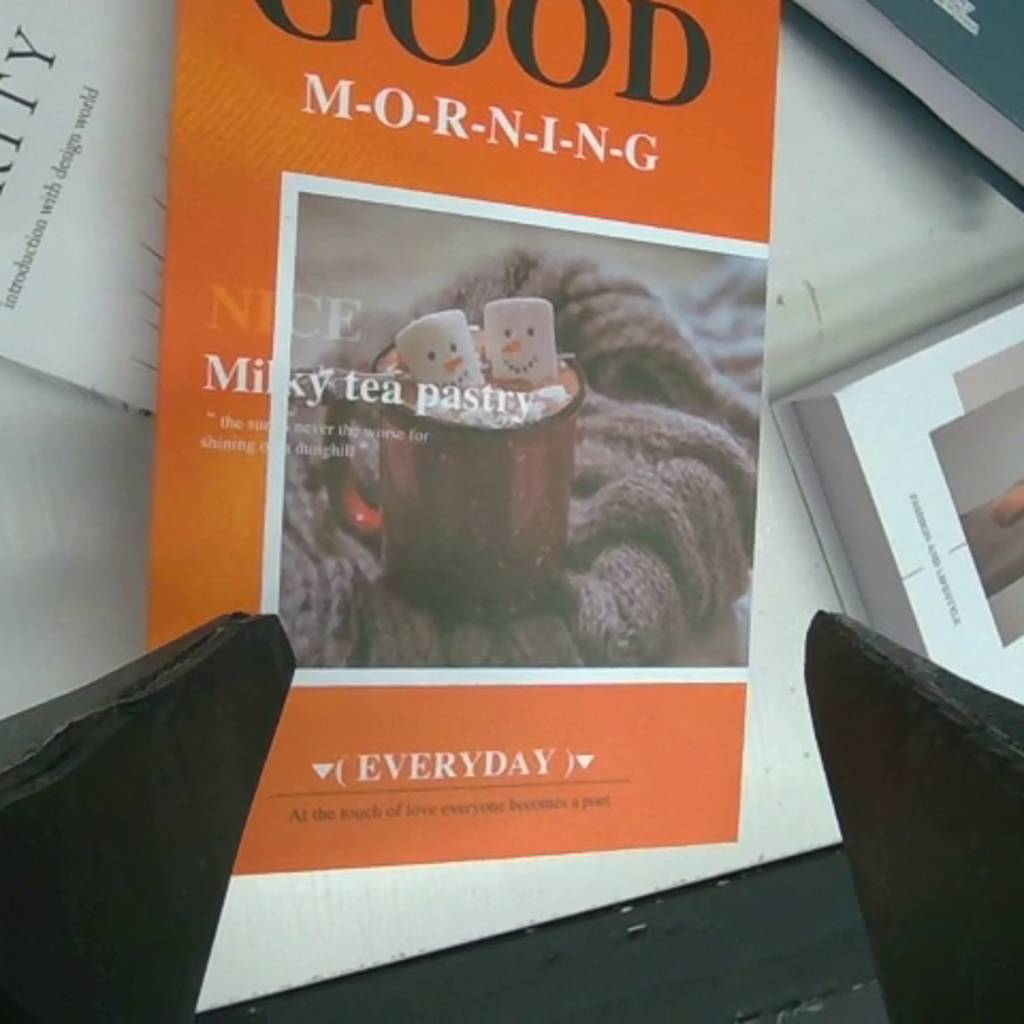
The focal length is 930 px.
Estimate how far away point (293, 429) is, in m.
0.240
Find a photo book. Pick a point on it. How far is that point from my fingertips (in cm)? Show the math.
Where the fingertips would meet: at (536, 639), depth ≈ 14.9 cm
Photo book: at (474, 171), depth ≈ 25.3 cm
Ahead = object depth − fingertip depth = 25.3 − 14.9 = 10.4 cm
Right of the fingertips ≈ -1.8 cm
Down from the fingertips ≈ -11.5 cm
Distance = √(ahead² + right² + down²) = √(10.4² + (-1.8)² + (-11.5)²) = 15.6 cm
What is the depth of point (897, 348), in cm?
38.8
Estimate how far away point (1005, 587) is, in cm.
36.9
